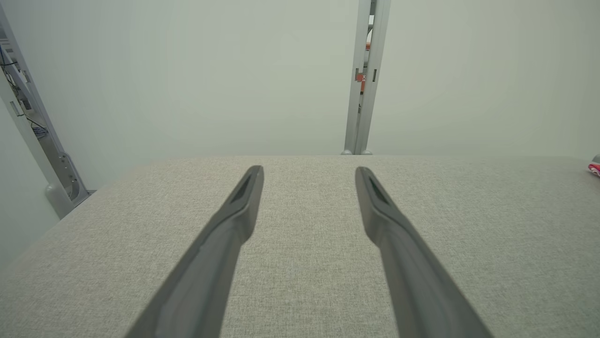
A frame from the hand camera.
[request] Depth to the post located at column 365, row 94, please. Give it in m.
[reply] 0.691 m.
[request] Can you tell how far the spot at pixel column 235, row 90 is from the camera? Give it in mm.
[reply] 681 mm.
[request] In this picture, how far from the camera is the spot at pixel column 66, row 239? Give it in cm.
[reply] 27.4 cm.
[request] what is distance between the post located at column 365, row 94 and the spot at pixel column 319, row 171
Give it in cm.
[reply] 40.2 cm.
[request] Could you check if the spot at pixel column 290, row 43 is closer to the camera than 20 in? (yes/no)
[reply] No.
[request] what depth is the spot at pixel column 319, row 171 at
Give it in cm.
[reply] 39.7 cm.
